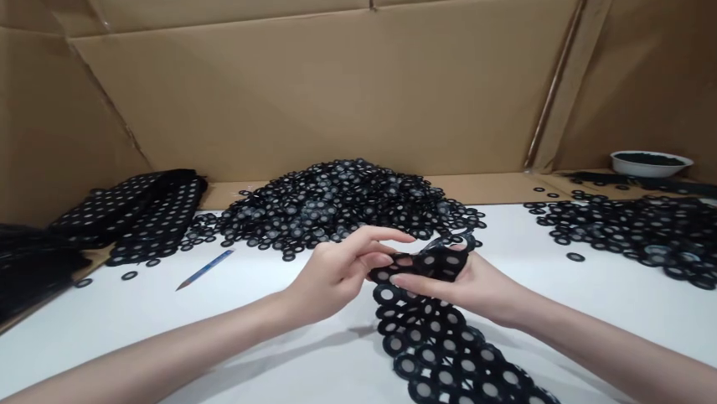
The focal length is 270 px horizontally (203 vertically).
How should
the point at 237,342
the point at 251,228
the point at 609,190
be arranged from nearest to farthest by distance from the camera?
the point at 237,342, the point at 251,228, the point at 609,190

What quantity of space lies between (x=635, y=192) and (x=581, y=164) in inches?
5.69

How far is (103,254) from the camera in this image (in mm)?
416

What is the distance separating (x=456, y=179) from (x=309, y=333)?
0.529 meters

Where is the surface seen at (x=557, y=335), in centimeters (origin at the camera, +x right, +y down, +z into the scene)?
(14.0, 12.5, 20.3)

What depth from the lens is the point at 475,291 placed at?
21.9cm

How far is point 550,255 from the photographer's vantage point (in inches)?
15.17

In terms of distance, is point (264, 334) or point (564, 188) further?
point (564, 188)

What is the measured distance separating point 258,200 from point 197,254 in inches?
6.30

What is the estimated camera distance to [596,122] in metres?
0.573

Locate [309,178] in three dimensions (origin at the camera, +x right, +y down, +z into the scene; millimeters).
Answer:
(-100, -63, 529)

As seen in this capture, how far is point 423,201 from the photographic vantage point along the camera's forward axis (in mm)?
492

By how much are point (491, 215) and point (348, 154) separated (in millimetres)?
363

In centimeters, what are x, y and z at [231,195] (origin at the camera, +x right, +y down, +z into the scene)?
(-29.9, -2.0, 61.0)

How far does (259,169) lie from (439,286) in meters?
0.589

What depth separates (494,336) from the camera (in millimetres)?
272

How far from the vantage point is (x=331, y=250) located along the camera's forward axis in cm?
22.0

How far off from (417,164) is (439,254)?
0.468 m

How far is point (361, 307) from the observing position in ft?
1.006

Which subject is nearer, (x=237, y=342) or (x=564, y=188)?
(x=237, y=342)

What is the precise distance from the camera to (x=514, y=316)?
0.208m

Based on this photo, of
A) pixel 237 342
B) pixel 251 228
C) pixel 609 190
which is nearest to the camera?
pixel 237 342
